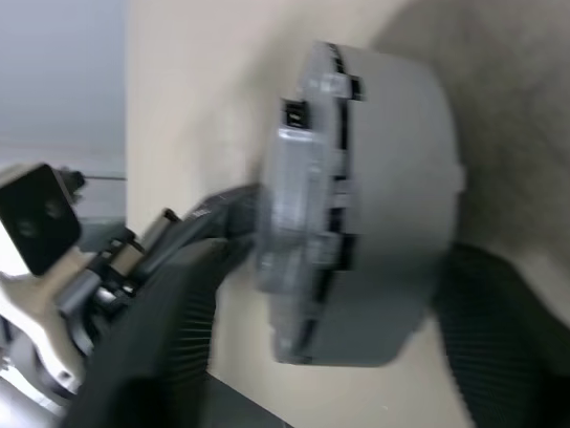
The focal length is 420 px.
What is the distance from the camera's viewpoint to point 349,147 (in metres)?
0.08

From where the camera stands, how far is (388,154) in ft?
0.25

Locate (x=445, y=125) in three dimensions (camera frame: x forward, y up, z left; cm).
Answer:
(8.2, 1.8, -3.2)

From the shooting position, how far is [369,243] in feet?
0.26

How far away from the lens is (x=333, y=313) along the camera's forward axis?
0.09 m

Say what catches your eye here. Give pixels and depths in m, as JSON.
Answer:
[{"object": "motor housing", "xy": [394, 216], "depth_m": 0.077}]

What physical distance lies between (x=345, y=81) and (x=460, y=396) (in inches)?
2.54

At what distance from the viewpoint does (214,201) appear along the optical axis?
0.20 metres

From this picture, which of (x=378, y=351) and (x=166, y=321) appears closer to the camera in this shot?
(x=166, y=321)

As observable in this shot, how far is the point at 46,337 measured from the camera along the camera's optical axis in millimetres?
165

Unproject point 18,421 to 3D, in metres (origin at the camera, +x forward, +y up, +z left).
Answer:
(0.182, -0.093, 0.119)

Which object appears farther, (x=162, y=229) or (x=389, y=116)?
(x=162, y=229)

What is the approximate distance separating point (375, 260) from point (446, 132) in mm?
29

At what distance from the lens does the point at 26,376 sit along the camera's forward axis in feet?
0.59

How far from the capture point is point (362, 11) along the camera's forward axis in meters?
0.14

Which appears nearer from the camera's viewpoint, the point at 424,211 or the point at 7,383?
the point at 424,211

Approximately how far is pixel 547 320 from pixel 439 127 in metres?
0.04
